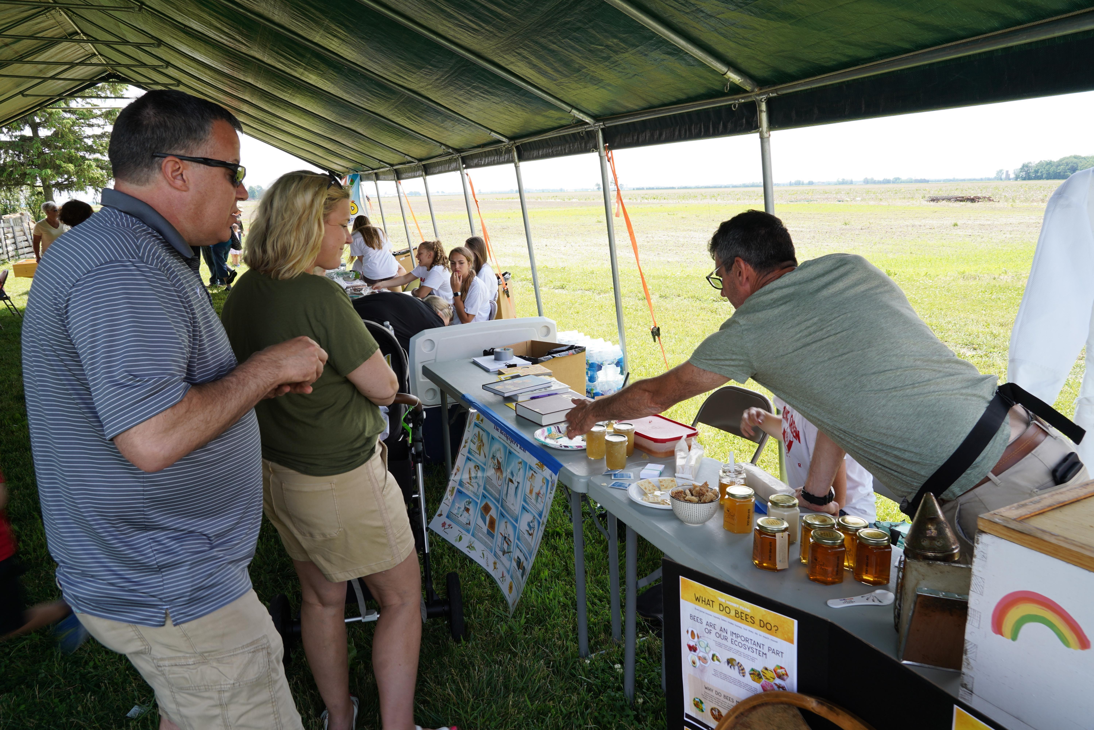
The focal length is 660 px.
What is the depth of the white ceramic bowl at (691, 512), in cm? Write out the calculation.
Edge pixels: (670, 501), (718, 506)
Real span: about 12.3 cm
Apparent span = sqrt((718 - 670)^2 + (506 - 501)^2) = 48 px
Distance = focal length * real span / apparent span = 660 * 12.3 / 48 = 169.1 cm
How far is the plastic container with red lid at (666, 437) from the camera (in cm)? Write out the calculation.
Edge pixels: (626, 420), (690, 444)
Real span: about 23.0 cm
Apparent span = sqrt((690 - 626)^2 + (444 - 420)^2) = 68 px
Distance = focal length * real span / apparent span = 660 * 23.0 / 68 = 223.2 cm
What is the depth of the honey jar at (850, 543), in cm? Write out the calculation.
Edge pixels: (861, 517), (844, 567)
Real span: about 11.2 cm
Apparent span = sqrt((861 - 844)^2 + (567 - 517)^2) = 53 px
Distance = focal length * real span / apparent span = 660 * 11.2 / 53 = 139.5 cm
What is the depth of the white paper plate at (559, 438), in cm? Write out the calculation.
Edge pixels: (534, 434), (585, 441)
Real span: about 18.1 cm
Apparent span = sqrt((585 - 534)^2 + (441 - 434)^2) = 51 px
Distance = focal length * real span / apparent span = 660 * 18.1 / 51 = 234.2 cm
